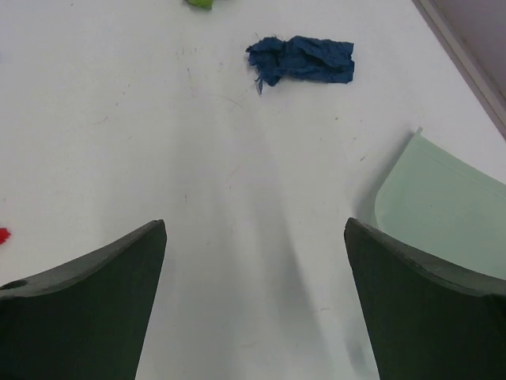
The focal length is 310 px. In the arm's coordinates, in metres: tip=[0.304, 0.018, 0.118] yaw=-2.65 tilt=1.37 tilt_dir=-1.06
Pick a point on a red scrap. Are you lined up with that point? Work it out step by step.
Red scrap: pixel (4, 233)
Going straight down, the gripper lands at: (264, 274)
Gap right in the image ≈ -0.222 m
Gap up in the image ≈ 0.035 m
Image right, in the arm's axes = (cos(yaw), sin(yaw)) = (cos(-2.65), sin(-2.65)) = (-0.882, -0.472)
Image up, in the arm's axes = (-sin(yaw), cos(yaw)) = (0.472, -0.882)
Move = gap right · image right + gap up · image up = -0.222 · (-0.882, -0.472) + 0.035 · (0.472, -0.882) = (0.212, 0.074) m
New position = tip + move = (0.304, 0.018) + (0.212, 0.074) = (0.516, 0.092) m
Length of the move = √(0.212² + 0.074²) = 0.225 m
Lined up (within 0.02 m)? 0.225 ≥ 0.02, so no
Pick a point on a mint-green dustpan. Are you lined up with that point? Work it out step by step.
Mint-green dustpan: pixel (438, 205)
Going straight down, the gripper lands at: (264, 274)
Gap right in the image ≈ 0.147 m
Gap up in the image ≈ 0.055 m
Image right, in the arm's axes = (cos(yaw), sin(yaw)) = (cos(-2.65), sin(-2.65)) = (-0.882, -0.472)
Image up, in the arm's axes = (-sin(yaw), cos(yaw)) = (0.472, -0.882)
Move = gap right · image right + gap up · image up = 0.147 · (-0.882, -0.472) + 0.055 · (0.472, -0.882) = (-0.104, -0.118) m
New position = tip + move = (0.304, 0.018) + (-0.104, -0.118) = (0.200, -0.100) m
Length of the move = √((-0.104)² + (-0.118)²) = 0.157 m
Lined up (within 0.02 m)? 0.157 ≥ 0.02, so no
